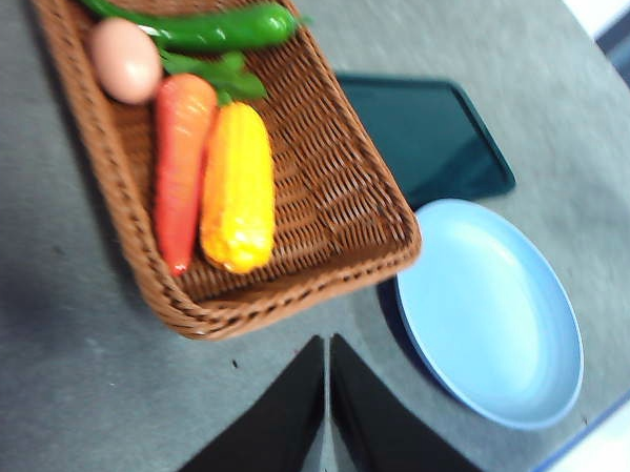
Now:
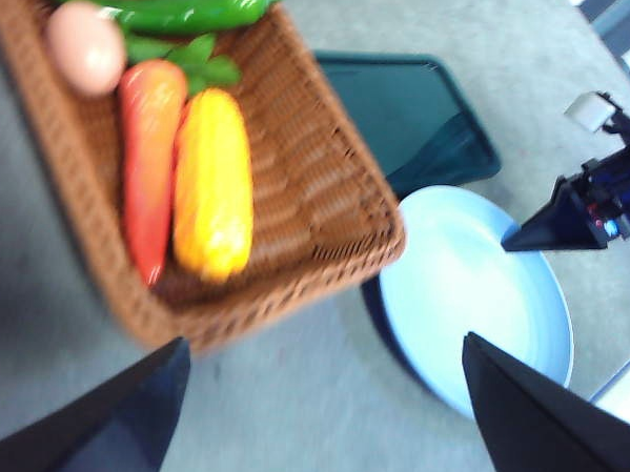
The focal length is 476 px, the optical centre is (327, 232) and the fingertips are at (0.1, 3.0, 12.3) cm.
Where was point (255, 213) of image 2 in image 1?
[276, 217]
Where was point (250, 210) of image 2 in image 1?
[272, 213]
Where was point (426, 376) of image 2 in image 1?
[440, 378]
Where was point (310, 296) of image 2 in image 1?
[328, 293]
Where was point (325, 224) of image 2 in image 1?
[343, 229]
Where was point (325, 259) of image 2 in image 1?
[342, 260]
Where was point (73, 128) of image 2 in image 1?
[111, 132]
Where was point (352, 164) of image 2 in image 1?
[369, 175]
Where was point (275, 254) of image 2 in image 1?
[294, 255]
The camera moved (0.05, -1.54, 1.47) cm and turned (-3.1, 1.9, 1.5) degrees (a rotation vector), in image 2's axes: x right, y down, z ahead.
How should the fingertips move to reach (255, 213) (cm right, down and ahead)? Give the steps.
Match in image 1: (276, 217)
Lens distortion: small, but the parallax is too slight for a reliable depth
Estimated depth ≈ 34.6 cm
Right of the camera = (x - centre x) · depth / focal length = (255 - 327) · 34.6 / 476 = -5.2 cm
Down from the camera = (y - centre y) · depth / focal length = (213 - 232) · 34.6 / 476 = -1.4 cm
From the fingertips = (right, down, depth) - fingertips = (-5.2, -1.4, 34.6) - (0.1, 3.0, 12.3) = (-5.3, -4.4, 22.3) cm
Would the fingertips close on that exact spot? no
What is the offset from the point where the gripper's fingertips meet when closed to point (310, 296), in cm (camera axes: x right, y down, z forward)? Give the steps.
Match in image 1: (328, 293)
Lens distortion: small
Without the rotation = (328, 293) rotated by (3.1, -1.9, -1.5) degrees = (313, 267)
Disparity in y = 267 - 296 = -29 px
Pixels from centre = 267 - 232 = 35 px
Depth = (focal length · move down - pixels from centre · move ahead) / disparity = (476 · (-1.54) - 35 · 1.47) / (-29) = (-733.04 - 51.45) / (-29) = -784.49 / (-29) = 27.1 cm
Right of the camera = (x - centre x) · depth / focal length = (310 - 327) · 27.1 / 476 = -1.0 cm
Down from the camera = (y - centre y) · depth / focal length = (296 - 232) · 27.1 / 476 = 3.6 cm
From the fingertips = (right, down, depth) - fingertips = (-1.0, 3.6, 27.1) - (0.1, 3.0, 12.3) = (-1.1, 0.6, 14.8) cm
Would the fingertips close on that exact spot? no
